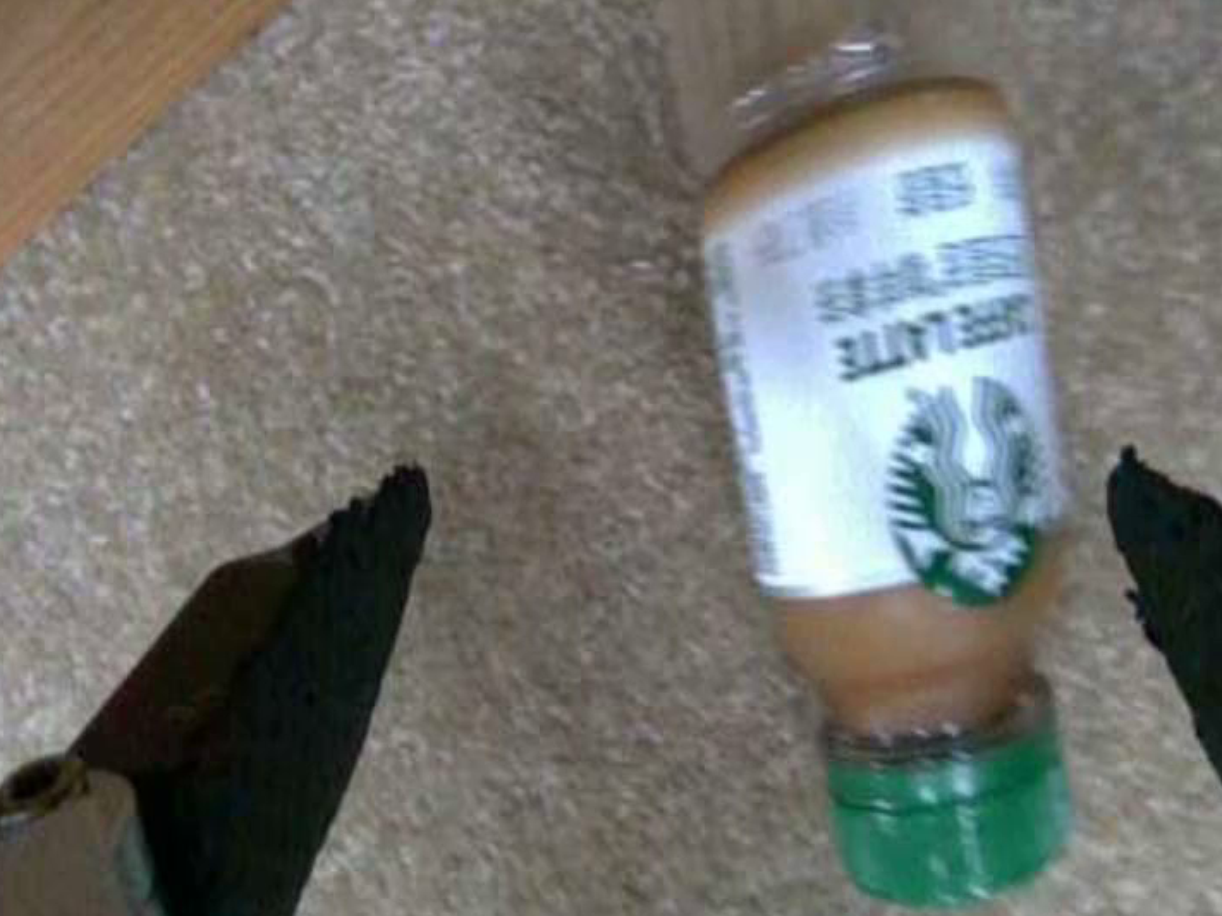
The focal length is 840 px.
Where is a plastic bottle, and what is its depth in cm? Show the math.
Pixel: (851, 136)
Opposite edges: (729, 405), (1045, 355)
Apparent size = √((1045 - 729)² + (405 - 355)²) = 320 px
Real size ≈ 4.9 cm
Distance from the camera = focal length · real size / apparent size = 840 · 4.9 / 320 = 12.9 cm
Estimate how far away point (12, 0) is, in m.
0.137
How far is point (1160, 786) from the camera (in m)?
0.169
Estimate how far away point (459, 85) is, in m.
0.177
